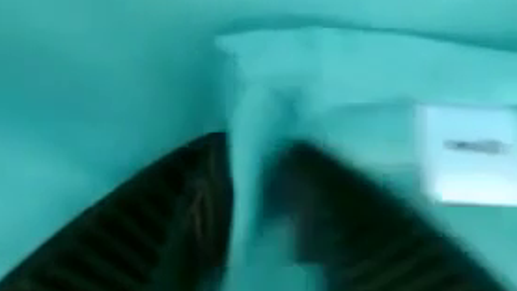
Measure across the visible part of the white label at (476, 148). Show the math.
Real size: about 1.6 cm
Edges: (476, 109), (476, 206)
Size in pixels = 206 - 109 = 97 px
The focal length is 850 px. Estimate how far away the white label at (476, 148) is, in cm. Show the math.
Depth = focal length * real size / size in pixels = 850 * 1.6 / 97 = 14.0 cm
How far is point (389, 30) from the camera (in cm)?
14.1
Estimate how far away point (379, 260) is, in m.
0.10
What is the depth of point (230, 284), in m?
0.13
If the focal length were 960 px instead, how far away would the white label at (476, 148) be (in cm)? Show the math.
Depth = focal length * real size / size in pixels = 960 * 1.6 / 97 = 15.8 cm
